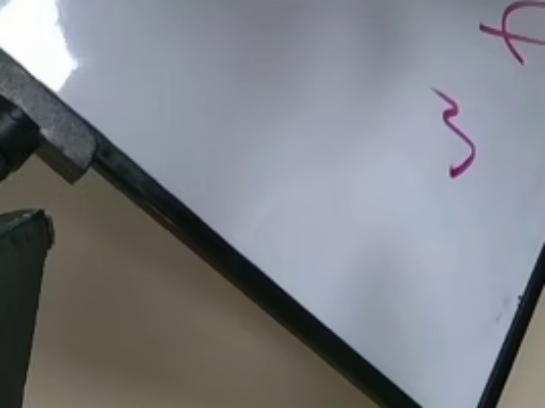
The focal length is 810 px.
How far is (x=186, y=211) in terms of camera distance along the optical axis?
159 mm

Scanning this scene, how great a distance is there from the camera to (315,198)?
17.5 centimetres

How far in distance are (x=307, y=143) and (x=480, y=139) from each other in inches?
2.01

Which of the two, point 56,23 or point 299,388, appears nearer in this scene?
point 56,23

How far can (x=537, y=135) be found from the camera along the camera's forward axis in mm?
212

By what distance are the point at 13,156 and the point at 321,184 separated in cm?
6.7

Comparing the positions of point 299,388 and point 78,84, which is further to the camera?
point 299,388

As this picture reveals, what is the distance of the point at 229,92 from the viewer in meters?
0.17

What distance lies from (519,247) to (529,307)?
0.01 metres

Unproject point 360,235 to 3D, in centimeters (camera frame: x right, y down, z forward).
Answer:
(1.9, 0.7, 17.8)

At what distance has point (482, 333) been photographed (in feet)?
0.61

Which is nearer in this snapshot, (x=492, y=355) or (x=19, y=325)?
(x=19, y=325)

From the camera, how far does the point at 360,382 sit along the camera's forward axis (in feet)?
0.56

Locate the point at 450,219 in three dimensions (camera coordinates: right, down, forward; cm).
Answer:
(4.2, 0.3, 19.1)

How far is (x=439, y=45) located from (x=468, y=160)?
31 millimetres

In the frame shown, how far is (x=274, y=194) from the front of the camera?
0.17m

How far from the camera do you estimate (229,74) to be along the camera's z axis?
0.17 metres

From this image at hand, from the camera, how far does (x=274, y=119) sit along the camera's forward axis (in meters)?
0.17

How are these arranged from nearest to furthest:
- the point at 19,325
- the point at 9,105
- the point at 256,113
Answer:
the point at 19,325
the point at 9,105
the point at 256,113

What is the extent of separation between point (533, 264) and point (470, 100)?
0.143 ft

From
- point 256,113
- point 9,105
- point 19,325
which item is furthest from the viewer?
point 256,113

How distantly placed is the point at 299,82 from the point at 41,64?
0.06 m

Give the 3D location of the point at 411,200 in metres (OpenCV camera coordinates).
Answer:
(0.032, -0.001, 0.188)
